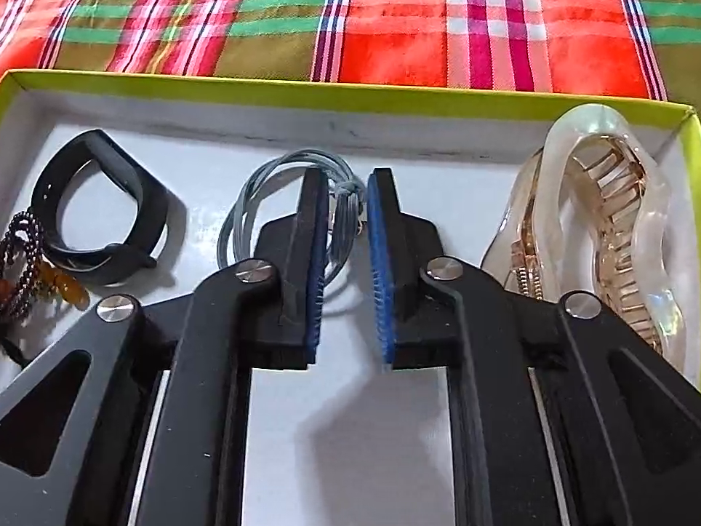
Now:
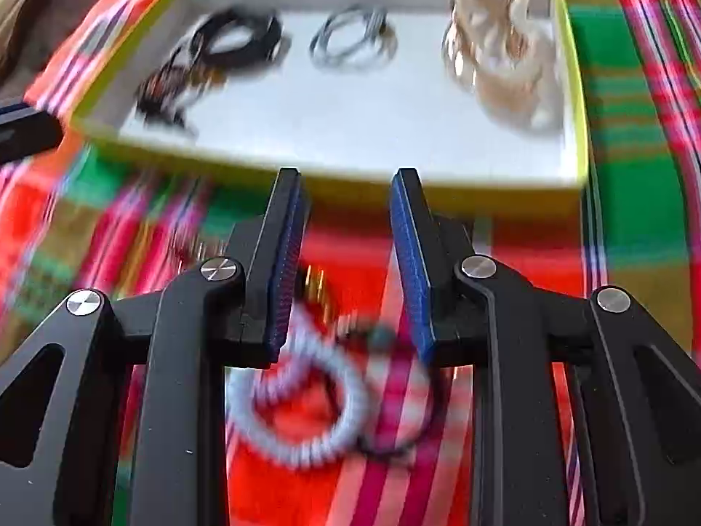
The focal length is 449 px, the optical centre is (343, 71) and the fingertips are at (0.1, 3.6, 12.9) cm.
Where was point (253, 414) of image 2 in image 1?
out of view
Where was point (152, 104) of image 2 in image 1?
out of view
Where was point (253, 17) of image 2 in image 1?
[127, 158]
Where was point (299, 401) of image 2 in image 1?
out of view
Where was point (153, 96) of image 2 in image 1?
out of view
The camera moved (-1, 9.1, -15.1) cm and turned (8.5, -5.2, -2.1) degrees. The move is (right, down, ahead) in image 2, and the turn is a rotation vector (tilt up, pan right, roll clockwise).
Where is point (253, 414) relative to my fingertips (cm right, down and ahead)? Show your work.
In image 1: out of view, so can't triangulate
Estimated depth ≈ 13.0 cm
Right of the camera ≈ -3.4 cm
Down from the camera ≈ 13.0 cm
From the fingertips = (right, down, depth) - fingertips = (-3.4, 13.0, 13.0) - (0.1, 3.6, 12.9) = (-3.5, 9.4, 0.1) cm
If I closed now, would that point be between the fingertips? no
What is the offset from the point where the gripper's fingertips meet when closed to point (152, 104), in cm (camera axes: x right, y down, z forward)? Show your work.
In image 1: out of view, so can't triangulate
Estimated depth ≈ 26.5 cm
Right of the camera ≈ -12.1 cm
Down from the camera ≈ 2.1 cm
From the fingertips = (right, down, depth) - fingertips = (-12.1, 2.1, 26.5) - (0.1, 3.6, 12.9) = (-12.2, -1.5, 13.6) cm
If I closed now, would that point be between the fingertips? no
